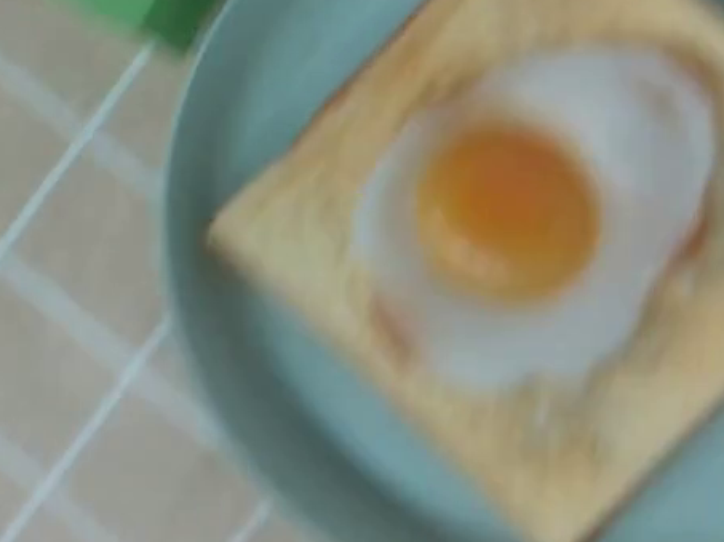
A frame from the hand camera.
> In this picture, how far from the camera is the egg at x=528, y=207?
320 mm.
> Let me know whether the egg at x=528, y=207 exceeds 40 mm in width.
Yes.
